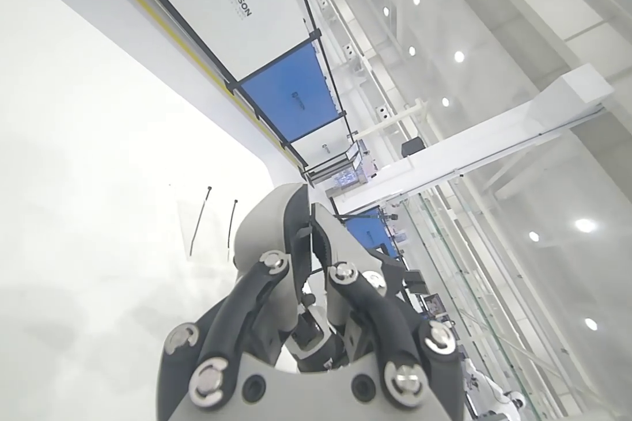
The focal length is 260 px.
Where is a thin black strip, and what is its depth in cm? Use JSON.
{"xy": [314, 35], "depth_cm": 213.1}
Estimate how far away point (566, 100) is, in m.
2.027
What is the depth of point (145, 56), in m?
1.507
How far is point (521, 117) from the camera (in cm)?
238.1
